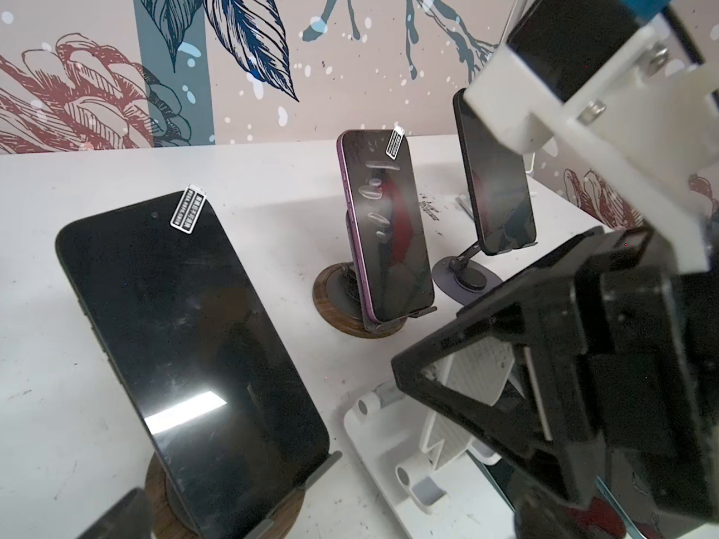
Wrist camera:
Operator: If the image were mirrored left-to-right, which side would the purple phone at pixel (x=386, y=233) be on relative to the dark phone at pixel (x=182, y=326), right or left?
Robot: left
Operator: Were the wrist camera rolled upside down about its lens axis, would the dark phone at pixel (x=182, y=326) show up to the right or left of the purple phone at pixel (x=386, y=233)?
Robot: right
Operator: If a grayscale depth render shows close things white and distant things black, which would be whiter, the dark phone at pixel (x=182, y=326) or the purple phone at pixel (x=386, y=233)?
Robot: the dark phone
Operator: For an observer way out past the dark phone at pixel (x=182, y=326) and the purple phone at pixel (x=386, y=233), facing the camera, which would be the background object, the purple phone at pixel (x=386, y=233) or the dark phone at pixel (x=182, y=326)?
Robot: the dark phone
